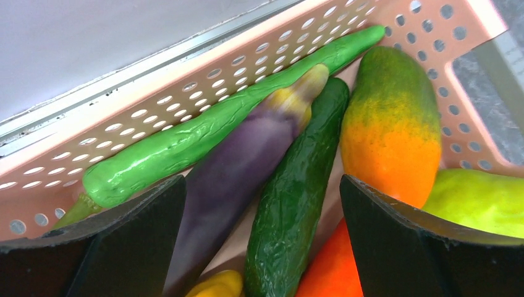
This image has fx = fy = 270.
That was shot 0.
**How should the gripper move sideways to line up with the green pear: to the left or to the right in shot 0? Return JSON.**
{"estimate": "right"}

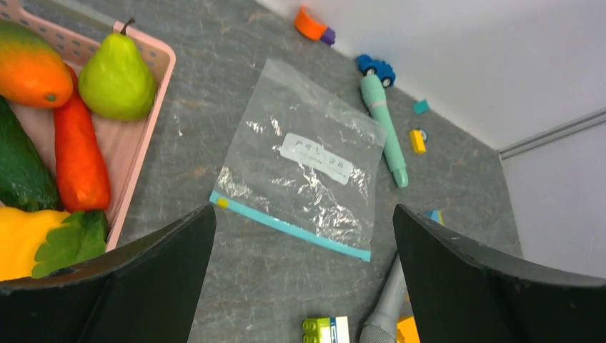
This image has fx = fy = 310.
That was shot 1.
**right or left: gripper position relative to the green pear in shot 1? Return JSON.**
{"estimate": "right"}

